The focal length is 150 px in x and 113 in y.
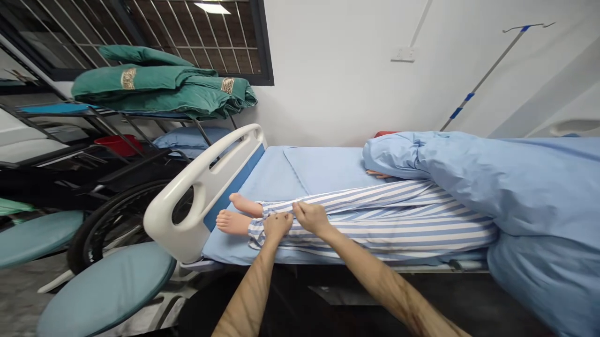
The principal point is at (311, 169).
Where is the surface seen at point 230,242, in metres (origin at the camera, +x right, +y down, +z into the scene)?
(-0.264, 0.317, 0.478)

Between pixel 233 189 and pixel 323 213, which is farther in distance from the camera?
pixel 233 189

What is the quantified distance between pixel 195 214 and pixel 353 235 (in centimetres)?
49.1

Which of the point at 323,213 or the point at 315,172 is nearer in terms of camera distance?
the point at 323,213

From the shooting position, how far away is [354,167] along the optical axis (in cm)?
90.8

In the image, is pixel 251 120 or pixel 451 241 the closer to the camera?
pixel 451 241

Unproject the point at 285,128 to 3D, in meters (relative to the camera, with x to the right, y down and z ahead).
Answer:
(-0.255, -0.519, 1.423)

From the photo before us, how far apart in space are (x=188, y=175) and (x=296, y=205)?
33.3cm

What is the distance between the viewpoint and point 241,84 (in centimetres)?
103.9

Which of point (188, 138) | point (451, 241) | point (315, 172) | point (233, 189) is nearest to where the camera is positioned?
point (451, 241)

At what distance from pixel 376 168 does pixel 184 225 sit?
84.9cm

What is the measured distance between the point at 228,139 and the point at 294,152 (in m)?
0.486

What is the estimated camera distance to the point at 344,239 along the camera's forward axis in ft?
1.070

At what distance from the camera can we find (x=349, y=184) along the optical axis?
2.548 feet

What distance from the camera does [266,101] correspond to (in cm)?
125.9

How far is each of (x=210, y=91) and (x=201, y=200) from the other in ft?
2.957

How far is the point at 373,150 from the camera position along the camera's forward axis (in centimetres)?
76.5

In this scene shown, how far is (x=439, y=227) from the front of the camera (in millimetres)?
453

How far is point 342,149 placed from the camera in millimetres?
1119

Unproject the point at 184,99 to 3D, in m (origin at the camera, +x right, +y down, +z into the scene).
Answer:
(-0.685, -0.497, 0.787)

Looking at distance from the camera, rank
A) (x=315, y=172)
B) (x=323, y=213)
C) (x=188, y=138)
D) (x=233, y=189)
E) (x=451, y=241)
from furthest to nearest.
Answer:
(x=188, y=138) → (x=315, y=172) → (x=233, y=189) → (x=451, y=241) → (x=323, y=213)

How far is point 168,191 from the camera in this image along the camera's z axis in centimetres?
36.9

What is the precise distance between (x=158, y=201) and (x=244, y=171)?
39.8 cm
